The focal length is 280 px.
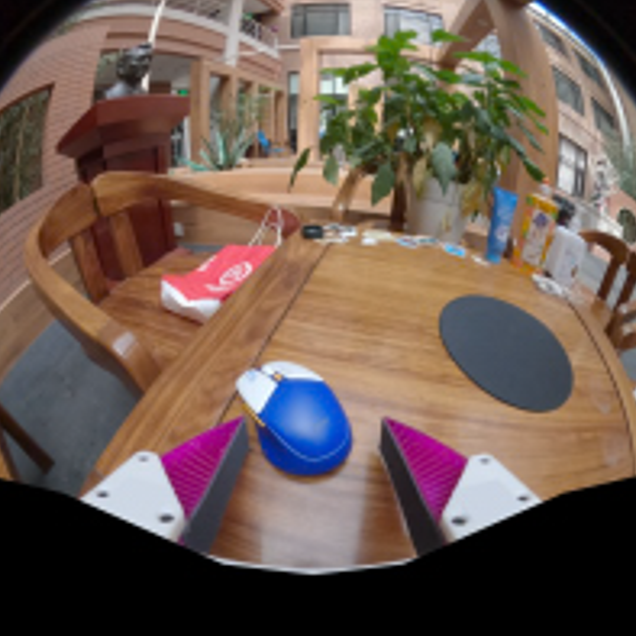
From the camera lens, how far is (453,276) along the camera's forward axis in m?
0.437

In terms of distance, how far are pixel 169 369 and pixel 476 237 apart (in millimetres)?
1598

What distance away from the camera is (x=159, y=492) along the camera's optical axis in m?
0.072

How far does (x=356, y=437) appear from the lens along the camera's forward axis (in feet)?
0.666

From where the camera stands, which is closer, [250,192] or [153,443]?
[153,443]

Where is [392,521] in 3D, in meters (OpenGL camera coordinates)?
(0.050, -0.134, -0.146)

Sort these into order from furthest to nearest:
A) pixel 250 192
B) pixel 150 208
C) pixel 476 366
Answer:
pixel 250 192 → pixel 150 208 → pixel 476 366

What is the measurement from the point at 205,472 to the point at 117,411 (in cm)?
96.4

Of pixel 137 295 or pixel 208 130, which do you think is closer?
pixel 137 295

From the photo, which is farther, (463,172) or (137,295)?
(463,172)

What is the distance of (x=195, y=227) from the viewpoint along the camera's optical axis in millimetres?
1857

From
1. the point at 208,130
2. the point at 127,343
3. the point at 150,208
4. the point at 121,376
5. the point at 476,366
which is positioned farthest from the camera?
the point at 208,130

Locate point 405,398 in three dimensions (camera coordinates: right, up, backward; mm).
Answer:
(77, -71, -235)

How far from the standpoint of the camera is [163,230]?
148.0 centimetres

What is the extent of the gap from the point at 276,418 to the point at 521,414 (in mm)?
232

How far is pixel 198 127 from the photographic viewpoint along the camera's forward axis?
13.320 ft

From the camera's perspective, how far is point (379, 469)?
18.0 centimetres

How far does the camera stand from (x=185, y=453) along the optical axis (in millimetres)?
108

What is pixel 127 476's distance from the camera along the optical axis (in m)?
0.076

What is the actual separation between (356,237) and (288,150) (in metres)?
7.214

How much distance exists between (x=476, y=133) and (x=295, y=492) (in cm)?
98.8

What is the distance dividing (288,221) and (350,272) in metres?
0.406

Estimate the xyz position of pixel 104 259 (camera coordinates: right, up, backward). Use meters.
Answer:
(-1.205, 0.331, -1.233)
